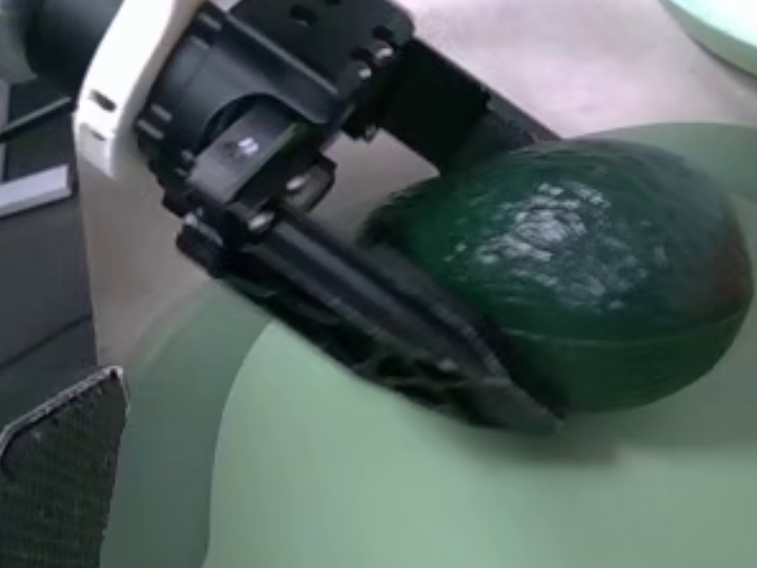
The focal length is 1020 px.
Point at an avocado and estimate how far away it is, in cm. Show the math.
Location: (599, 252)
Opposite edges: (481, 161), (713, 366)
Span in pixels = sqrt((713 - 481)^2 + (366 - 161)^2) = 310 px
Real span: about 6.2 cm
Distance from the camera = focal length * real span / span in pixels = 1020 * 6.2 / 310 = 20.4 cm
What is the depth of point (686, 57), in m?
0.29
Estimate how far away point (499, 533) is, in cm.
20.2
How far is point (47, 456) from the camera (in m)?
0.08
